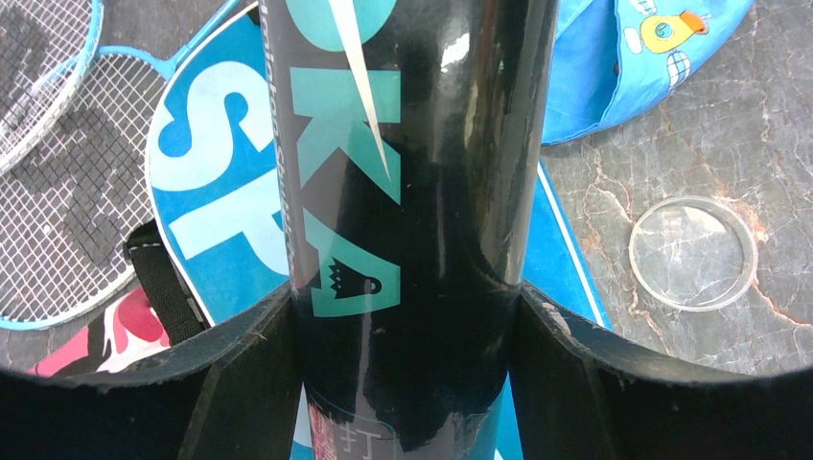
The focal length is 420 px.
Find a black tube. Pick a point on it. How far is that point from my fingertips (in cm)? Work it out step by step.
Where the fingertips would meet: at (407, 283), depth ≈ 14.9 cm
Black tube: at (407, 222), depth ≈ 8.2 cm
Ahead = object depth - fingertip depth = 8.2 - 14.9 = -6.7 cm
Right of the fingertips ≈ 0.1 cm
Down from the fingertips ≈ -2.0 cm
Total distance = √(ahead² + right² + down²) = √((-6.7)² + 0.1² + (-2.0)²) = 7.0 cm
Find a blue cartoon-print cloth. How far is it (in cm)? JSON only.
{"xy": [634, 45], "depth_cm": 22.7}
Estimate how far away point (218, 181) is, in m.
0.273
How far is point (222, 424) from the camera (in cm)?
7.2
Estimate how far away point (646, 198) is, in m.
0.251
